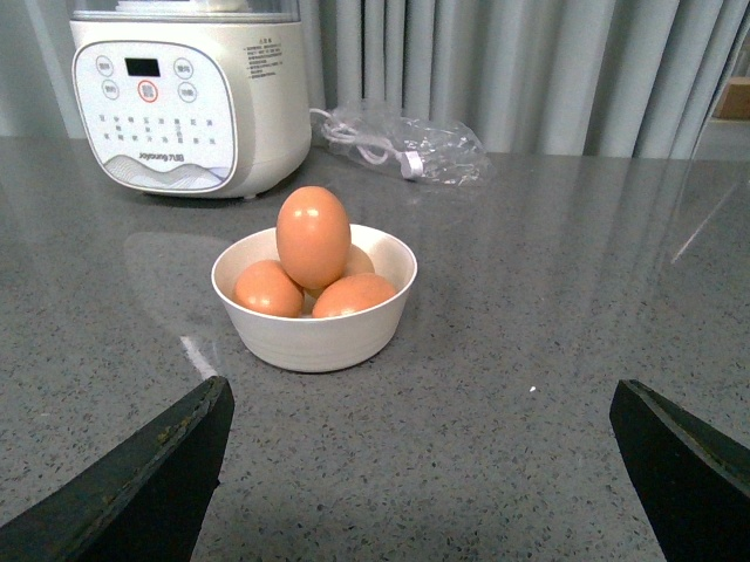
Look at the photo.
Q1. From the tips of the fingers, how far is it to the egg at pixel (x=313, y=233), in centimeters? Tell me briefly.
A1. It's 16.8 centimetres.

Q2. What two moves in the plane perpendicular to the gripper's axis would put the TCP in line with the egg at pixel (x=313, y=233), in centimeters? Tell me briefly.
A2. Move 4.3 centimetres left and 3.3 centimetres down.

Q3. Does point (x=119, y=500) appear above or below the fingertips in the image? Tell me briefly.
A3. In the image, point (x=119, y=500) is below the fingertips.

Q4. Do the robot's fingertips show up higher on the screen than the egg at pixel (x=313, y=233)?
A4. No.

